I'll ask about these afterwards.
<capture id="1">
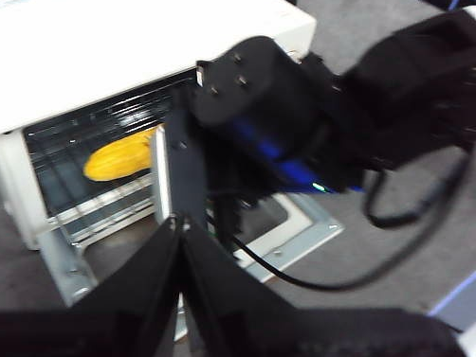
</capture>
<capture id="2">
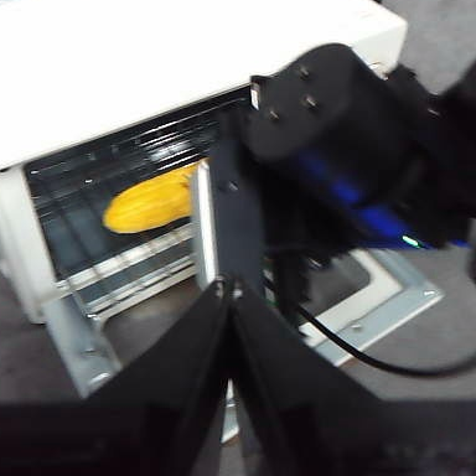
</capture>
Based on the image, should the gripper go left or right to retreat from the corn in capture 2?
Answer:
Right
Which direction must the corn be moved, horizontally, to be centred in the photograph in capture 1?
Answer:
Right
